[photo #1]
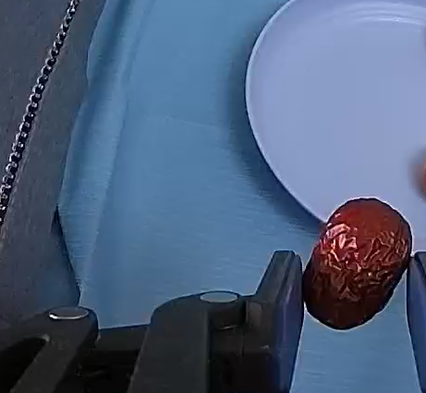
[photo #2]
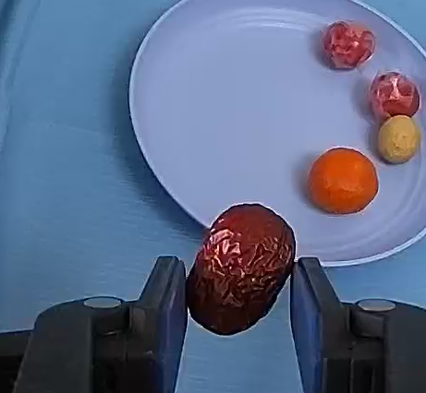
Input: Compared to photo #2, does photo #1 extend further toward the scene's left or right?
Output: left
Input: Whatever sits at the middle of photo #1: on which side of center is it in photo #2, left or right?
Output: left
